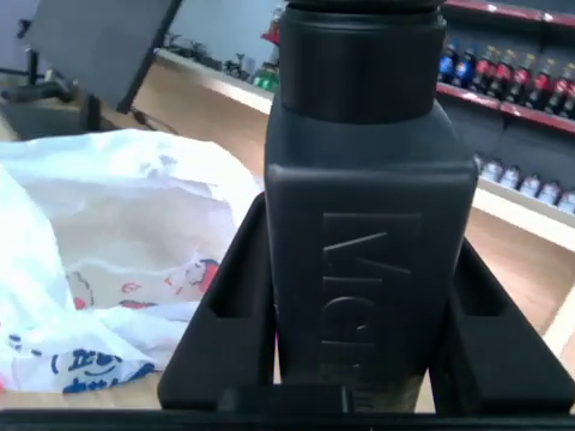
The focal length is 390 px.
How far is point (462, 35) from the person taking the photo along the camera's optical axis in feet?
6.372

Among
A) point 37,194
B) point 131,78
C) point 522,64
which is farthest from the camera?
point 522,64

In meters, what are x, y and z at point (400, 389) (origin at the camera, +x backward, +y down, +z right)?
(-0.092, 0.042, 0.027)

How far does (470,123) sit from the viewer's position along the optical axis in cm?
200.1

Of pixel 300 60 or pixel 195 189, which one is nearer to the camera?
pixel 300 60

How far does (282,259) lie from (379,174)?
0.078 feet

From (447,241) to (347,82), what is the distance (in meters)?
0.033

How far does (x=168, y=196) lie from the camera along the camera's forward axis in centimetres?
41.4

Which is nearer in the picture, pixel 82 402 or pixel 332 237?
pixel 332 237

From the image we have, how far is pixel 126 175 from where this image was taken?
0.423 metres

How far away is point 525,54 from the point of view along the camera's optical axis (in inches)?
69.32

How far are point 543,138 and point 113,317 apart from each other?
208.8 cm

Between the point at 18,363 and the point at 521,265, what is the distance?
1.551 feet

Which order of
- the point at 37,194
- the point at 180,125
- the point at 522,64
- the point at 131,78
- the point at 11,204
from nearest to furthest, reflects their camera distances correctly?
the point at 11,204
the point at 37,194
the point at 131,78
the point at 180,125
the point at 522,64

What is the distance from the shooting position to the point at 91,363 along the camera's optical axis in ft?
0.841

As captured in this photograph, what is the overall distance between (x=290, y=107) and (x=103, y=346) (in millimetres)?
223

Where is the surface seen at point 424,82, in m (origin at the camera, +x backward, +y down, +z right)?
(-0.067, -0.023, 0.024)

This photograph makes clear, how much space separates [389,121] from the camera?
6.9cm

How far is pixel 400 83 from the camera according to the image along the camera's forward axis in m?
0.065

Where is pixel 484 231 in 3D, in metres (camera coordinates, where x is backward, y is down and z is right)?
(-0.466, 0.020, 0.245)

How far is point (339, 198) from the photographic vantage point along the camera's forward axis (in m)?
0.064

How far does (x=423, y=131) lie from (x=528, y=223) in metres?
0.351

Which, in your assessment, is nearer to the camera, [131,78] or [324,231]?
[324,231]
